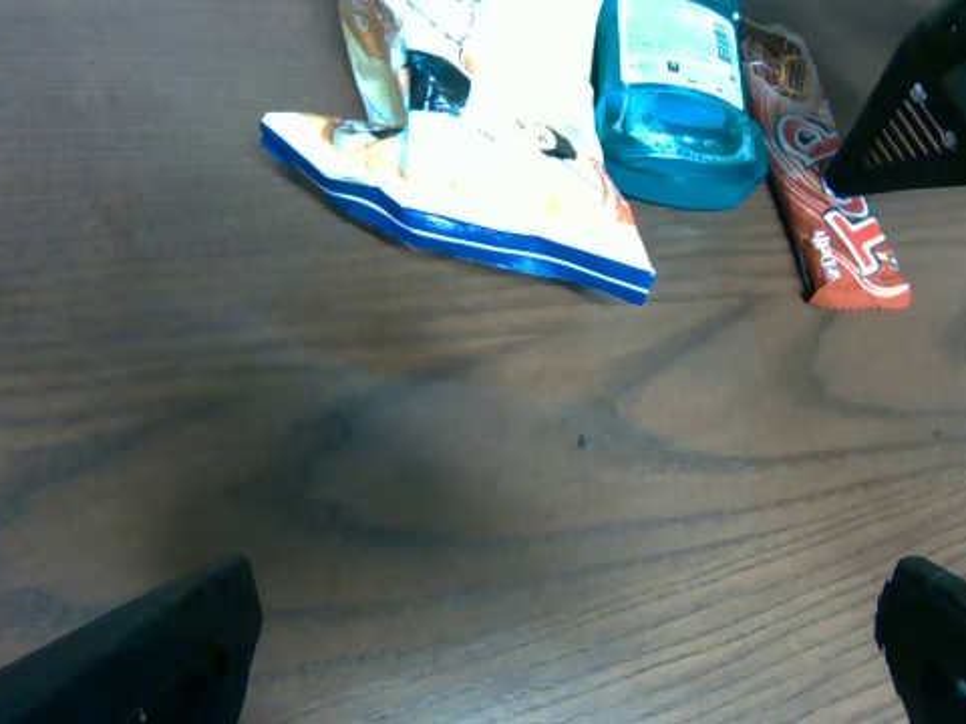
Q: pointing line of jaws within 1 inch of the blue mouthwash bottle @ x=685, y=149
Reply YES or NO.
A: NO
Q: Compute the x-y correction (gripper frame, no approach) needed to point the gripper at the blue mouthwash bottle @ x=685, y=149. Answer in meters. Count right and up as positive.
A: (0.048, 0.034)
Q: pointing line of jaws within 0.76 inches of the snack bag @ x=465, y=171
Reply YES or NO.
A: NO
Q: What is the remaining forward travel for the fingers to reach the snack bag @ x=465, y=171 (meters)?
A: 0.151
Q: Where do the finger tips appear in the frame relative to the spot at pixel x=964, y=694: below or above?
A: above
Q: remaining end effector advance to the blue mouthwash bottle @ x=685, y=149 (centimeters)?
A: 20.6
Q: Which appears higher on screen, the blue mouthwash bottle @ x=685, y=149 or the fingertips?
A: the blue mouthwash bottle @ x=685, y=149
